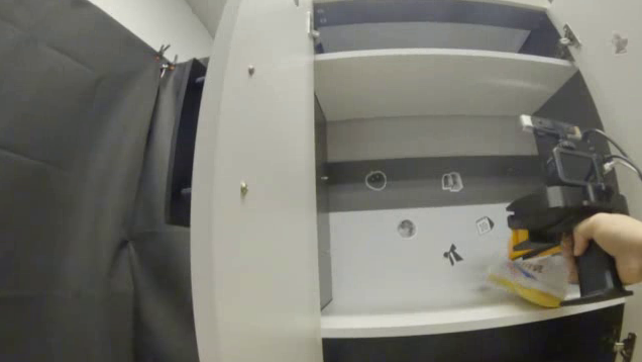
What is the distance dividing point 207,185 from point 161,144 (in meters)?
1.151

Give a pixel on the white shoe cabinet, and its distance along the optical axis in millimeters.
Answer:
(443,84), 589 millimeters

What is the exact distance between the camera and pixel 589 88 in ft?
1.354

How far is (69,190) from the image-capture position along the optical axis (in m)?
0.750

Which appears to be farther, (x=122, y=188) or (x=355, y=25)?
(x=122, y=188)

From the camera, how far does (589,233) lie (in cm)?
25.7

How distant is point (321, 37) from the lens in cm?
68.3

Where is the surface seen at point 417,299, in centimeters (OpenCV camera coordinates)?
(20.8, 28.6, 62.9)

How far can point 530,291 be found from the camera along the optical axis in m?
0.367

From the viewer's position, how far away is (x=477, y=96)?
623mm

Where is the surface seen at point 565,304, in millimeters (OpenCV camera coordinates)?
(338, 181, 320)

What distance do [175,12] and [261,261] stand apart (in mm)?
2695

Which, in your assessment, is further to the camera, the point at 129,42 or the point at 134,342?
the point at 129,42

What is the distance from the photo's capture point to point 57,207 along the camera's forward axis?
0.692 metres

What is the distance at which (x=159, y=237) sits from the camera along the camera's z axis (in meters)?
1.031

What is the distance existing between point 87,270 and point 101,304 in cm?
13.0

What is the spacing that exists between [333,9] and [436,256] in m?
0.629

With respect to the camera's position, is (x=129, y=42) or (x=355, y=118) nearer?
(x=355, y=118)
